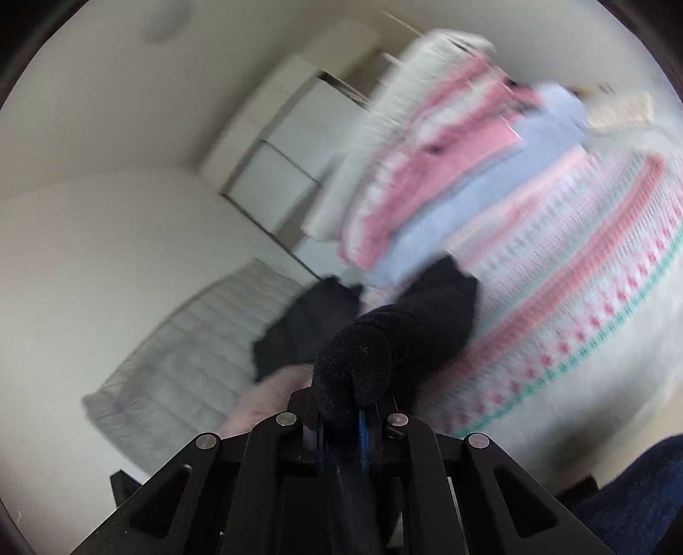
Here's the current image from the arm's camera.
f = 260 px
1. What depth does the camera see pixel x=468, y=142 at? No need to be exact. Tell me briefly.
0.51 m or so.
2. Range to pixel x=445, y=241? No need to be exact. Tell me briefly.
Around 0.72 m.
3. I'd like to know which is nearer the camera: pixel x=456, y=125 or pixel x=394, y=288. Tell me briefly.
I'd say pixel x=456, y=125.
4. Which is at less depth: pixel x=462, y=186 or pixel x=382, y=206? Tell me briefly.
That's pixel x=462, y=186.
